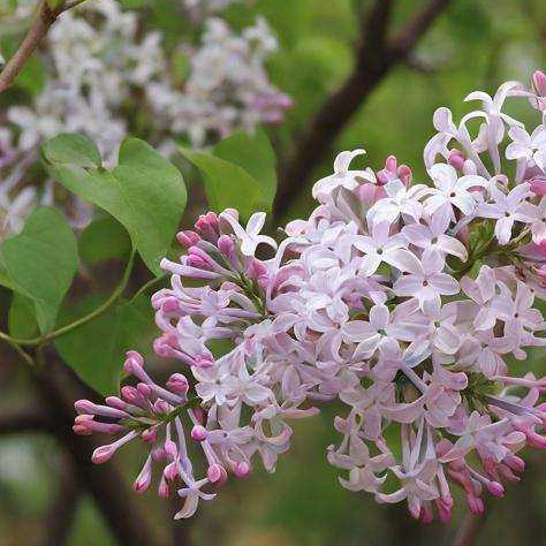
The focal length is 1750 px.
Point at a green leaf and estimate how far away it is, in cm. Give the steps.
Location: (124, 189)
Edges: (52, 138), (177, 227)
Size in the image = sqrt((177 - 52)^2 + (227 - 138)^2) = 153 px
Actual size ≈ 4.5 cm
Depth = focal length * actual size / size in the image = 1750 * 4.5 / 153 = 51.5 cm
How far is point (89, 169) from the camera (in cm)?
52.3
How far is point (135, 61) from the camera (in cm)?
68.0
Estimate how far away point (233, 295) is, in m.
0.475
